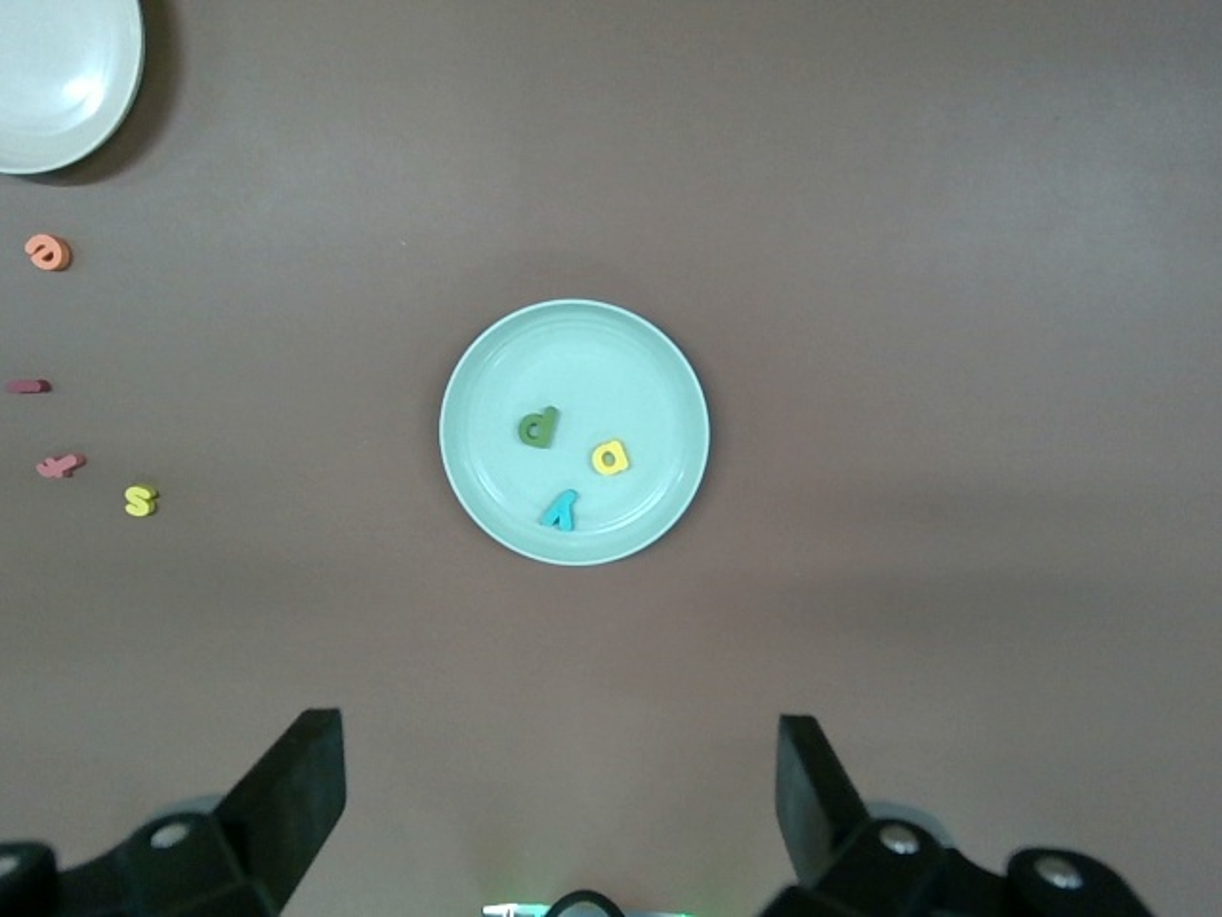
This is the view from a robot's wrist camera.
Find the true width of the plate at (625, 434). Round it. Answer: 20 centimetres
